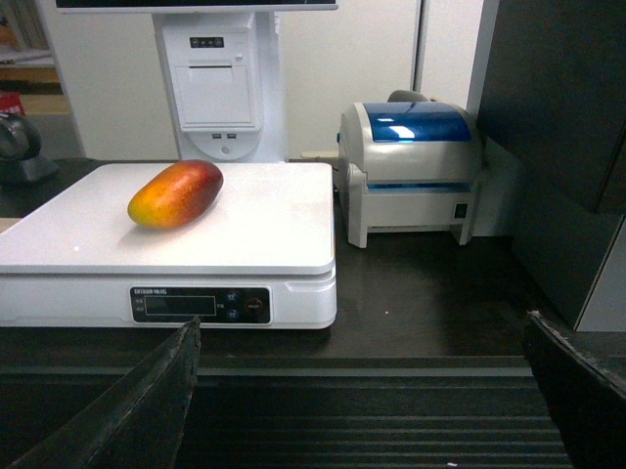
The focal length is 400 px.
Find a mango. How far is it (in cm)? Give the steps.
Location: (179, 194)
Edges: (158, 173), (196, 218)
Span in the image = √((196 - 158)² + (218 - 173)²) = 59 px
Actual span ≈ 6.0 cm
Distance from the camera = focal length · actual span / span in the image = 400 · 6.0 / 59 = 40.7 cm
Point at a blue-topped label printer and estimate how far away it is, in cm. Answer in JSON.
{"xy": [409, 155], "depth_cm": 50.2}
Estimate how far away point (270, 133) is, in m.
0.659
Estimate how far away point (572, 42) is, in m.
0.300
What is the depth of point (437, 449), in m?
0.430
